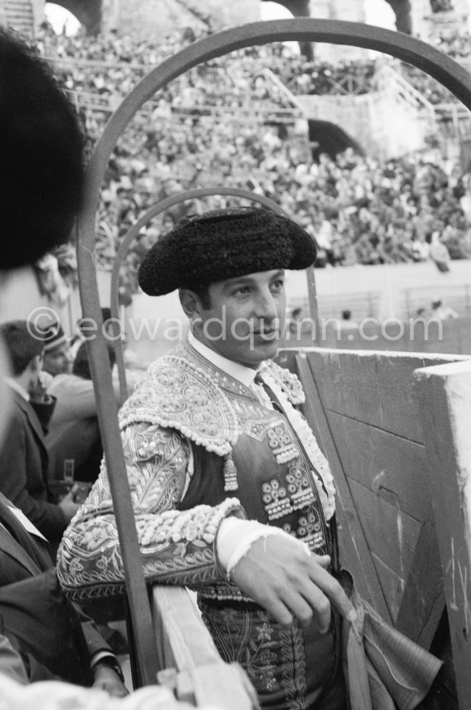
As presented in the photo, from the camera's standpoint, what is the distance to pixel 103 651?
1445 millimetres

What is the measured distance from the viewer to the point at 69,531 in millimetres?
1293

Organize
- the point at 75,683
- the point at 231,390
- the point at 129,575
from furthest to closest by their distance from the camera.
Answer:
the point at 231,390
the point at 75,683
the point at 129,575

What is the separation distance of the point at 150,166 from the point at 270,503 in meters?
13.7

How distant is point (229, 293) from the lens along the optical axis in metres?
1.64

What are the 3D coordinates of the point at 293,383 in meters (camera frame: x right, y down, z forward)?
(0.14, 0.07, 1.90)

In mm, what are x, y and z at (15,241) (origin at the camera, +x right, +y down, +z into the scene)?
(-270, -140, 979)

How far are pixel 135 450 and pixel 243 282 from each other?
0.44 m

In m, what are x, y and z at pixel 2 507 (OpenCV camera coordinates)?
(-0.42, 0.27, 1.42)

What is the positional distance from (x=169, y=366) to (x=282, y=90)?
16234 millimetres

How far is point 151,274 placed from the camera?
1.67 m

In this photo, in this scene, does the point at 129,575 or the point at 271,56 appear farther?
the point at 271,56

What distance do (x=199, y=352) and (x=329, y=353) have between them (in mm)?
907

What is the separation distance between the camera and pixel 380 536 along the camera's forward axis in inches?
80.3

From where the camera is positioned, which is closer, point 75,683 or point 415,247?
point 75,683

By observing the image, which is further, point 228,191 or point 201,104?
point 201,104

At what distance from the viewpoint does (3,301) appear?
97 cm

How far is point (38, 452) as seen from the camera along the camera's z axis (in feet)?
9.40

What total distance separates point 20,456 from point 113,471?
67.4 inches

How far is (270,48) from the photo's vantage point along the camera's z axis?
16.9 meters

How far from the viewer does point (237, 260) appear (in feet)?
5.13

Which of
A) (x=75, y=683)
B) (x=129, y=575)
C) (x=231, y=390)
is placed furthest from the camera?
(x=231, y=390)

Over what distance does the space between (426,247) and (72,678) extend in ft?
47.8
